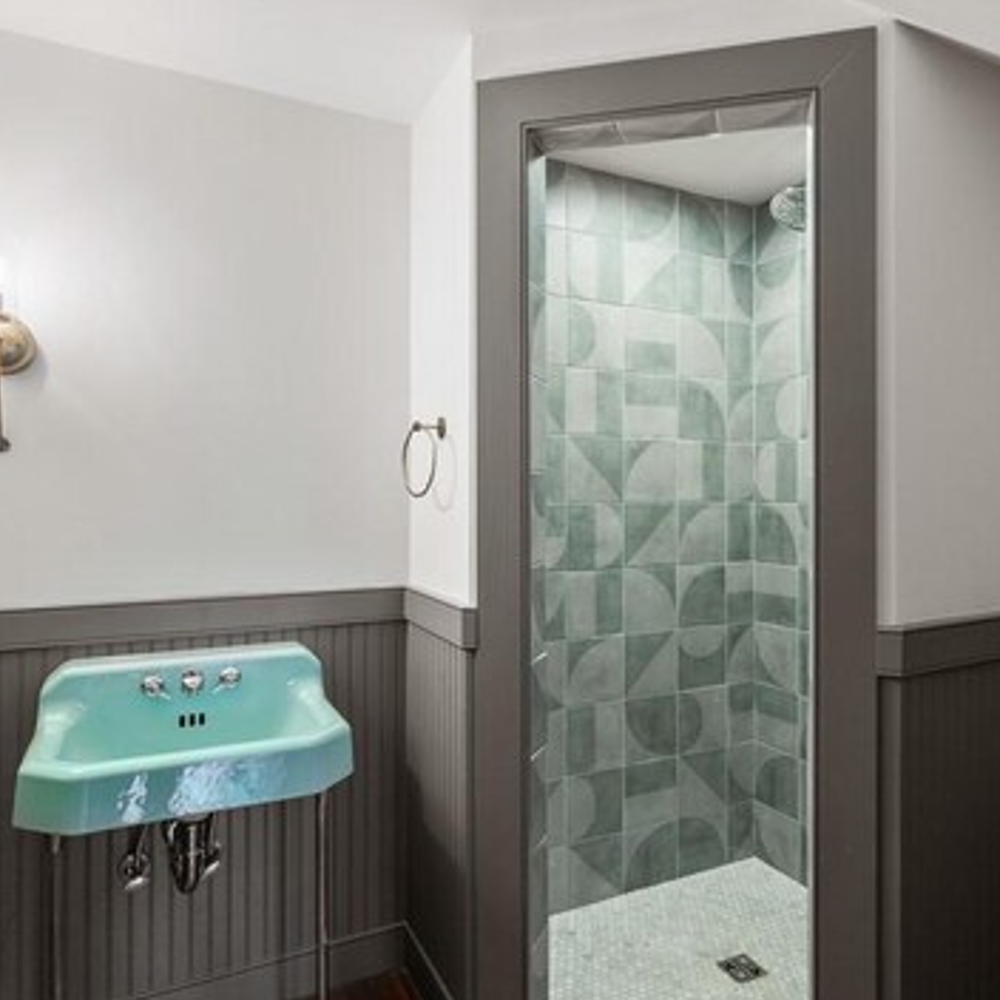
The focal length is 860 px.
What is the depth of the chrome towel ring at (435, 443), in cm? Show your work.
Endpoints: (432, 418), (413, 499)
Physical size ≈ 21.1 cm
Apparent size = √((432 - 413)² + (499 - 418)²) = 83 px
Depth = focal length × physical size / apparent size = 860 × 21.1 / 83 = 218.6 cm
